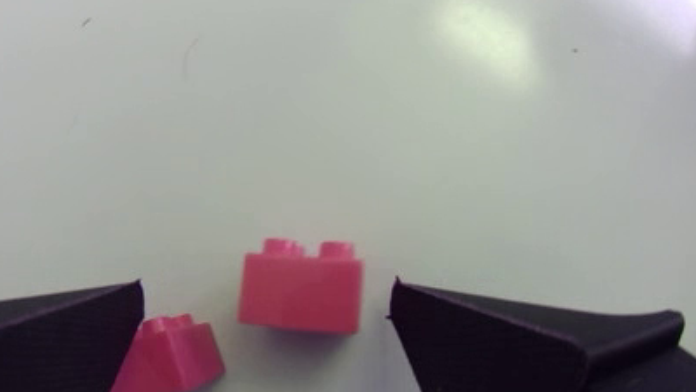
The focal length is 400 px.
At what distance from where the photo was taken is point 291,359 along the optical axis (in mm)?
124

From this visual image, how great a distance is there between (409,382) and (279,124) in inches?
4.01

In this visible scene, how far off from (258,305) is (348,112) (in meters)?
0.077

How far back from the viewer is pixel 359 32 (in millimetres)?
150

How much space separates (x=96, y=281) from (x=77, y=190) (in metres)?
0.042

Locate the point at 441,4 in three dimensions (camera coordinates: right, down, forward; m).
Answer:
(0.043, -0.079, 0.151)

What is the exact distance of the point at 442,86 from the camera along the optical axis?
0.143 m

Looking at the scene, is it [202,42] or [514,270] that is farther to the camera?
[202,42]

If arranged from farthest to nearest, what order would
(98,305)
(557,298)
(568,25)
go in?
(568,25) → (557,298) → (98,305)

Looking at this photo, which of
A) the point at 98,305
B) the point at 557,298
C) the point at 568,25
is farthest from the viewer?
the point at 568,25

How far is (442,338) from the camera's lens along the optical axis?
8.7 cm

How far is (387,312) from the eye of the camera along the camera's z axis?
0.415 ft

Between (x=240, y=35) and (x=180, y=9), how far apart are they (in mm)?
39

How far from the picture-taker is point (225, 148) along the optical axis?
0.463 ft

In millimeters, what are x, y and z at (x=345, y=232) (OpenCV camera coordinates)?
(-1, 12, 133)

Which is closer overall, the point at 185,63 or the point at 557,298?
the point at 557,298

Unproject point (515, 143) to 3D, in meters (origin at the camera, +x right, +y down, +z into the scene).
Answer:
(0.063, -0.018, 0.137)

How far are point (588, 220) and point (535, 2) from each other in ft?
0.314

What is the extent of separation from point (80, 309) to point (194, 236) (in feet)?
0.229

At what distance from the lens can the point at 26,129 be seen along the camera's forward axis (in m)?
0.150

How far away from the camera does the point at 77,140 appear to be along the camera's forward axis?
0.480 feet

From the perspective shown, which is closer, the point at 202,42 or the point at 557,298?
the point at 557,298

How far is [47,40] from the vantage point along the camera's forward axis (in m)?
0.162
